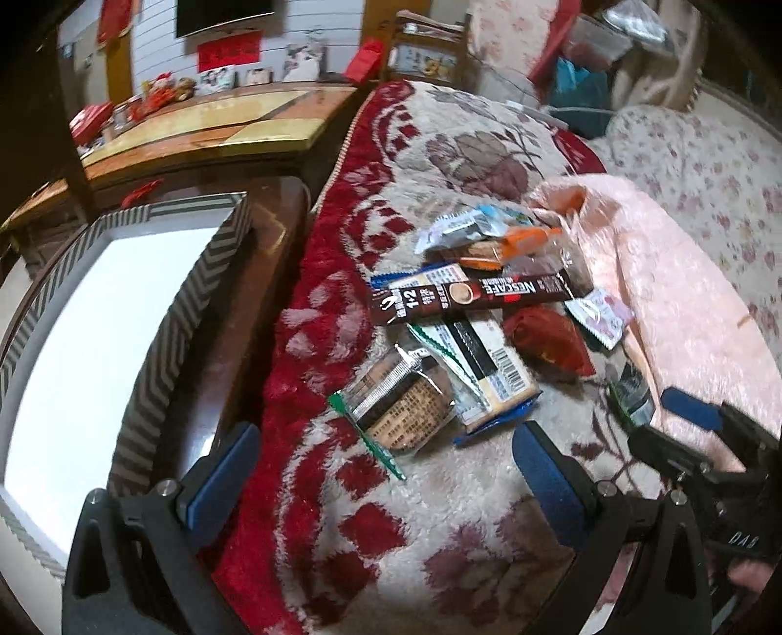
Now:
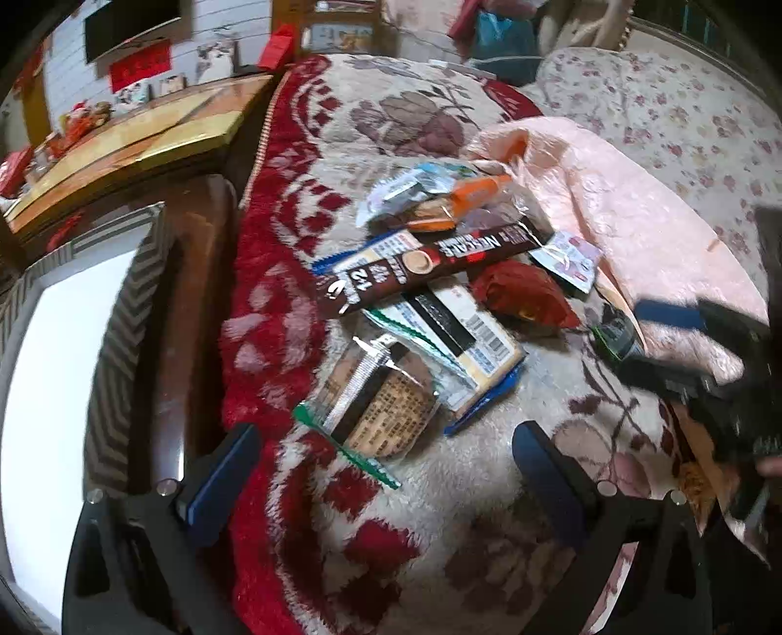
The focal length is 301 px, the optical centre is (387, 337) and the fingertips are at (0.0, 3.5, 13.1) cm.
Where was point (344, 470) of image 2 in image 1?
[360, 456]
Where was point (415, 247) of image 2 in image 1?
[461, 280]
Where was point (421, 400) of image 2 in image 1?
[439, 406]
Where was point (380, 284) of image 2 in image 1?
[425, 305]
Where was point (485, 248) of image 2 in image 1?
[521, 292]
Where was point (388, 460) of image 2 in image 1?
[400, 453]
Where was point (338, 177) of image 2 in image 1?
[406, 203]
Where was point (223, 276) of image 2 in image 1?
[288, 271]
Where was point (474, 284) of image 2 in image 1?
[506, 321]
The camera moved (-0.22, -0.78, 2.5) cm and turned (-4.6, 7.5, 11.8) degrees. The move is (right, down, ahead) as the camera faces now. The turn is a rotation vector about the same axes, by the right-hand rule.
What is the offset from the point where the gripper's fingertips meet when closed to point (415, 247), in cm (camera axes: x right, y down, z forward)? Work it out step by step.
Same point in image 1: (461, 280)
Lens distortion: small
With the camera's turn undone = (461, 280) rotated by (4.6, -7.5, -11.8) degrees = (406, 246)
Shift in x = 406 - 415 = -9 px, too small to triangulate
Estimated depth ≈ 17.3 cm
Right of the camera ≈ 1.7 cm
Down from the camera ≈ -5.4 cm
From the fingertips = (right, down, depth) - fingertips = (1.7, -5.4, 17.3) - (0.0, 3.5, 13.1) = (1.7, -8.9, 4.2) cm
Between the fingers? no
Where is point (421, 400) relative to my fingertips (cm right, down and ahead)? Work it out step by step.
Same point in image 1: (439, 406)
Lens distortion: small
With the camera's turn undone = (439, 406) rotated by (4.6, -7.5, -11.8) degrees = (409, 373)
Shift in y = 373 - 400 = -27 px
Pixels from centre = 373 - 337 = 36 px
Depth = (focal length · move down - pixels from centre · move ahead) / shift = (301 · (-0.78) - 36 · 2.5) / (-27) = (-234.78 - 90) / (-27) = -324.78 / (-27) = 12.0 cm
Right of the camera = (x - centre x) · depth / focal length = (421 - 387) · 12.0 / 301 = 1.4 cm
Down from the camera = (y - centre y) · depth / focal length = (400 - 337) · 12.0 / 301 = 2.5 cm
From the fingertips = (right, down, depth) - fingertips = (1.4, 2.5, 12.0) - (0.0, 3.5, 13.1) = (1.4, -1.0, -1.1) cm
Between the fingers? maybe
